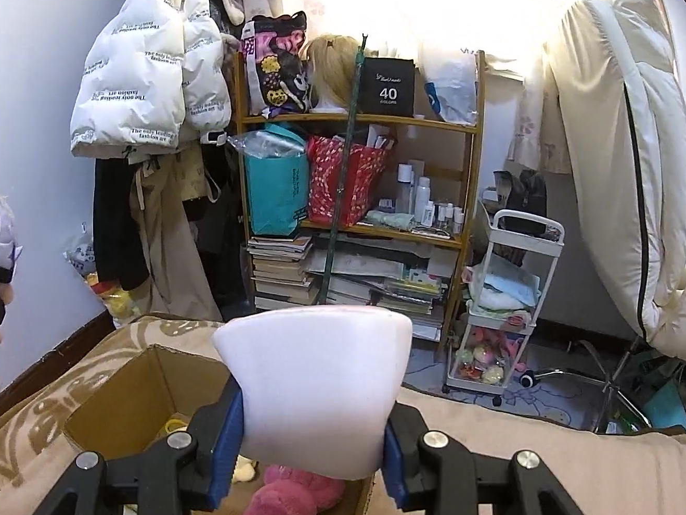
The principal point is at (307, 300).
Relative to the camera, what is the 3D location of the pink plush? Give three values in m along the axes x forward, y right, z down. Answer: 0.225, -0.011, 0.171
